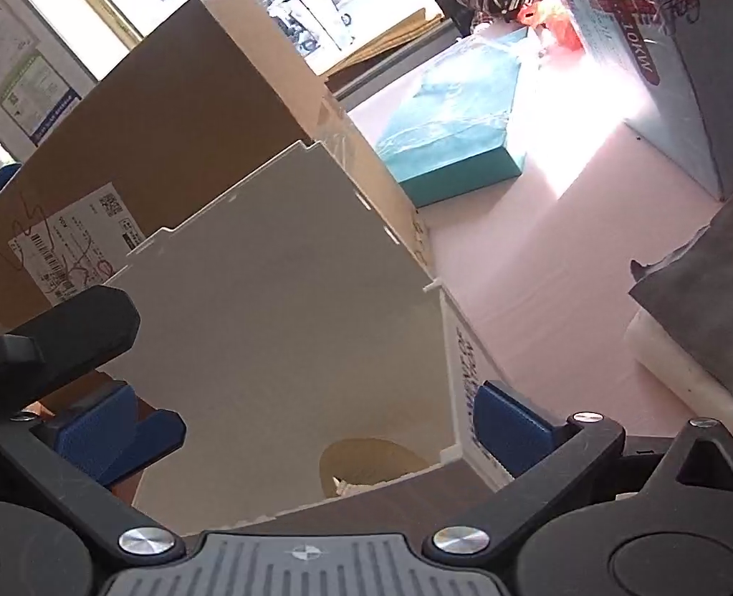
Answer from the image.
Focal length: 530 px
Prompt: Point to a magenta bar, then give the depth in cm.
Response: I can't find the magenta bar in this picture.

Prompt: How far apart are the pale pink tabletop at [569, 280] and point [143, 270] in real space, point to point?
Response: approximately 27.5 centimetres

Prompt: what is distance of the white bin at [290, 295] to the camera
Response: approximately 28.0 centimetres

